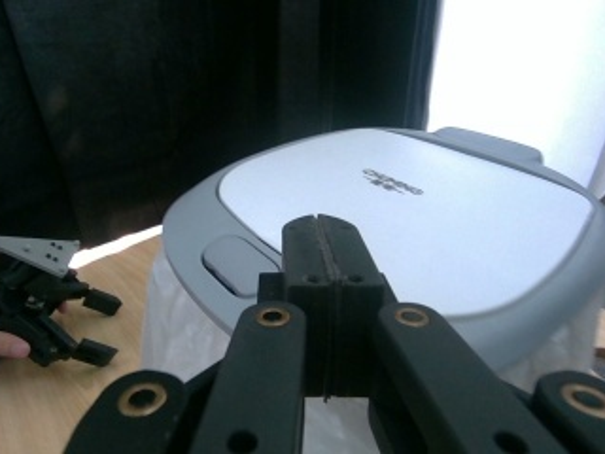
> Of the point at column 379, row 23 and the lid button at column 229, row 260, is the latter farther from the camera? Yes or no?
no
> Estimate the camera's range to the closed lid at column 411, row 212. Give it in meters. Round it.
0.19 m
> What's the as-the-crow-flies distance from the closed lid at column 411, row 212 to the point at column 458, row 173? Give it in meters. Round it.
0.05 m
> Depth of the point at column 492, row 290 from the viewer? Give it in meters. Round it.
0.15 m
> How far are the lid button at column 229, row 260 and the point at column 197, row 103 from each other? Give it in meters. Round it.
1.38 m
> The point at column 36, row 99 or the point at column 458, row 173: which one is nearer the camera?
the point at column 458, row 173
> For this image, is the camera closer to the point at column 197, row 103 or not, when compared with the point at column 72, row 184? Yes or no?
no
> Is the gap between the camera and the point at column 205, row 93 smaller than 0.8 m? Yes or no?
no
